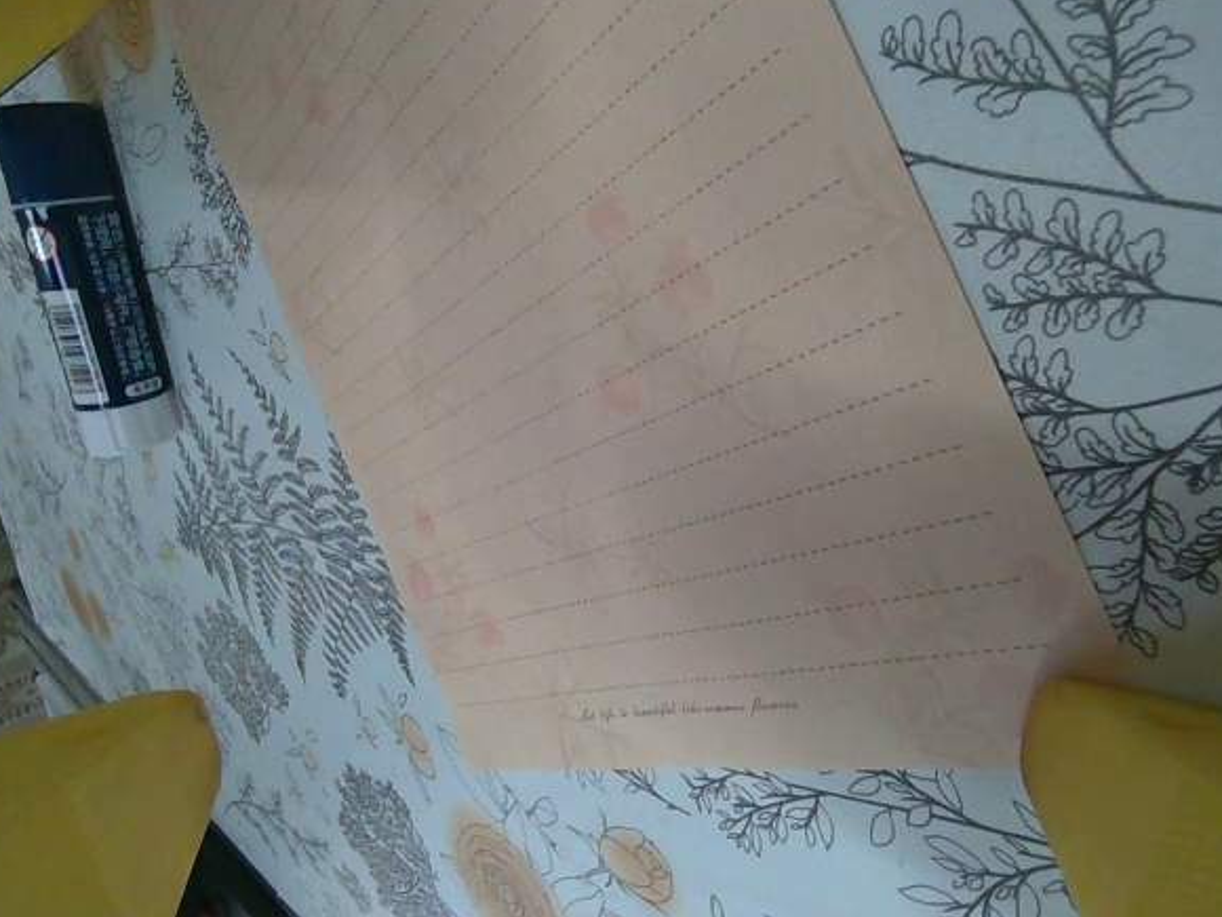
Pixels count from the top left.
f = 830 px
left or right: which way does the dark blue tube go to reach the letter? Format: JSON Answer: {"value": "right"}
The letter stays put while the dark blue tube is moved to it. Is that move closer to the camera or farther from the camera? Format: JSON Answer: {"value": "closer"}
